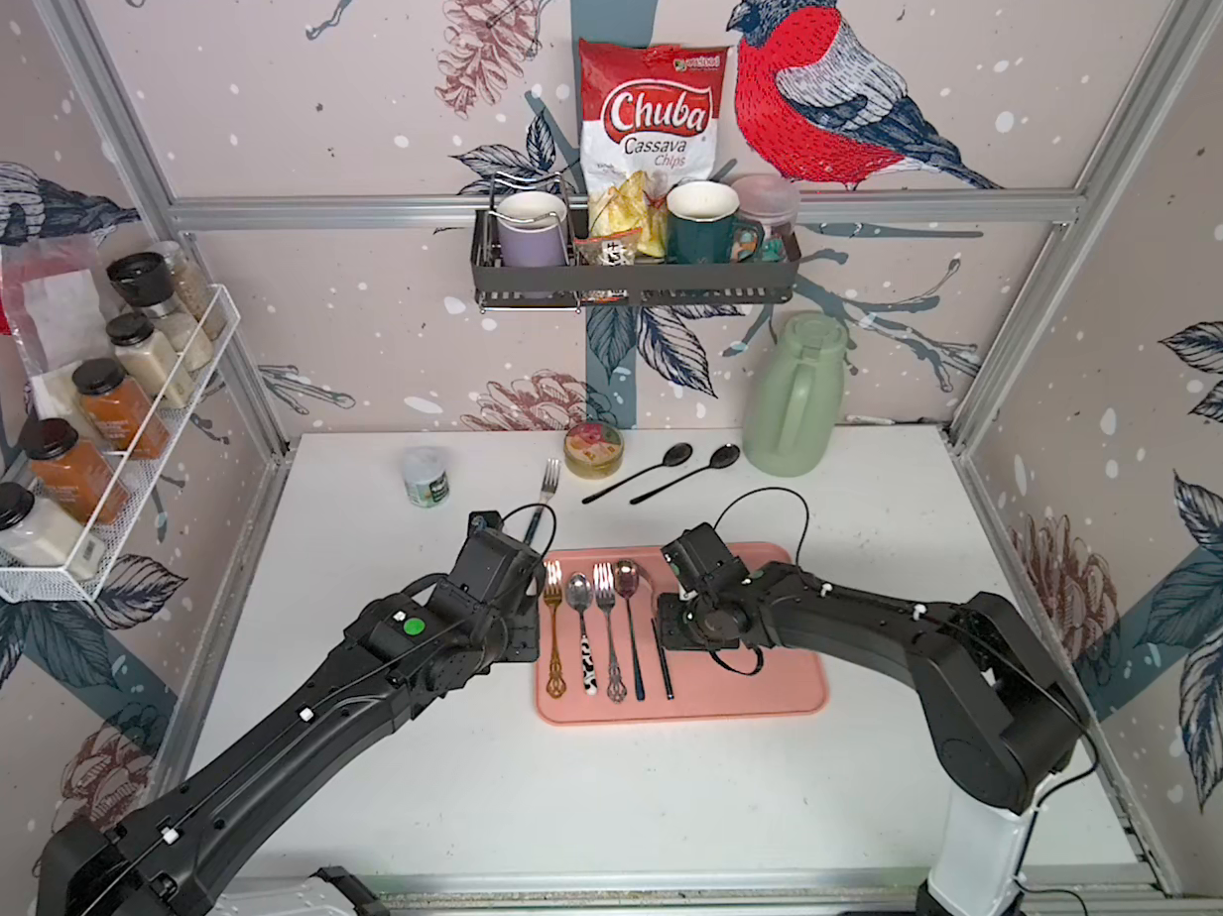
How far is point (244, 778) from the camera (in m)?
0.441
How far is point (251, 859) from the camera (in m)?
0.455
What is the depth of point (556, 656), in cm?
96.5
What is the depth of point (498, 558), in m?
0.580
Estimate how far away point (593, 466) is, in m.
1.159
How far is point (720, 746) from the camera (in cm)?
89.8
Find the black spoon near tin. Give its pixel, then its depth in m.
(680, 452), 1.203 m
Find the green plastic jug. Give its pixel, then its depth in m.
(792, 413), 1.022 m
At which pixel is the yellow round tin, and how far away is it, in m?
(593, 450), 1.170 m
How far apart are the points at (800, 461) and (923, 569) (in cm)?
25.2
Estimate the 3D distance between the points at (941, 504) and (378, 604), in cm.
93.9
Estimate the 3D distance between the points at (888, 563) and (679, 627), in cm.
40.2
